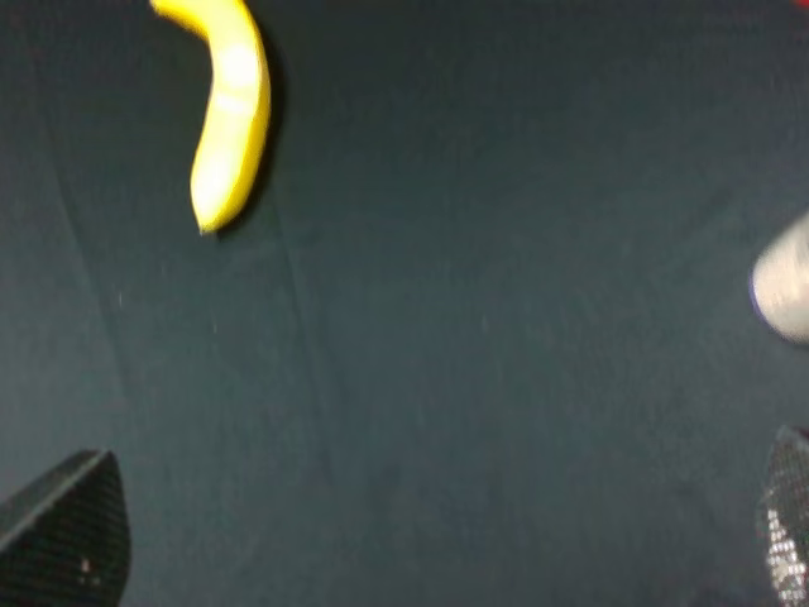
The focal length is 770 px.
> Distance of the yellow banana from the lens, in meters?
0.463
